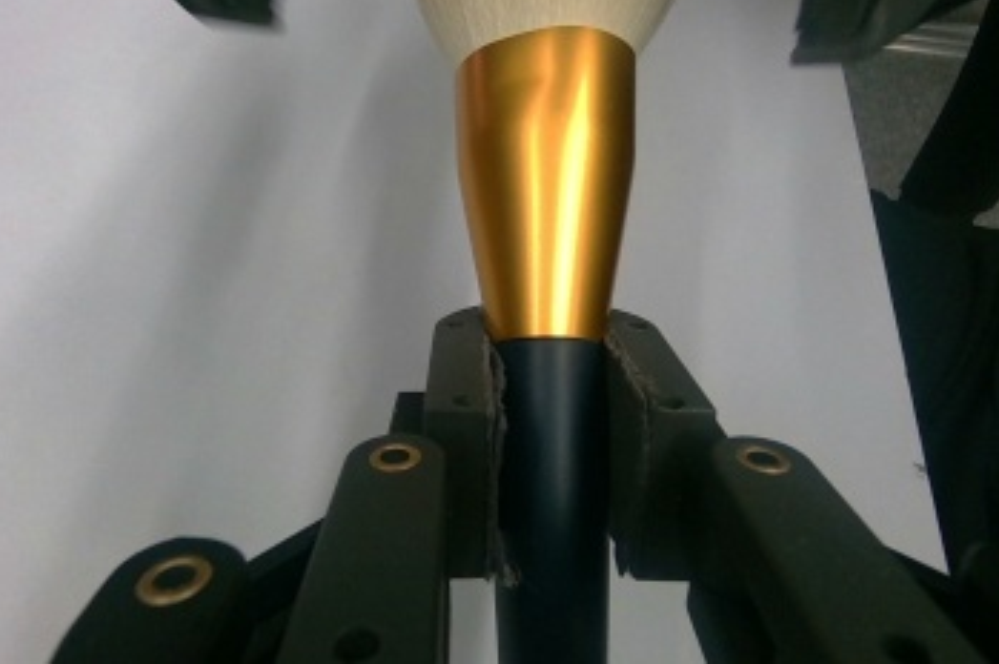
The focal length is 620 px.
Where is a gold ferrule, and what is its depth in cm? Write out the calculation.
Location: (542, 81)
Edge pixels: (545, 30), (545, 336)
Apparent span = 336 - 30 = 306 px
Physical span ~ 3.8 cm
Distance = focal length * physical span / apparent span = 620 * 3.8 / 306 = 7.7 cm
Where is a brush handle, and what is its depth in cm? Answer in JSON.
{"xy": [551, 585], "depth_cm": 7.7}
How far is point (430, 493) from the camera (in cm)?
6.0
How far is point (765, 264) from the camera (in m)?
0.180
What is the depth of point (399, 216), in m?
0.187
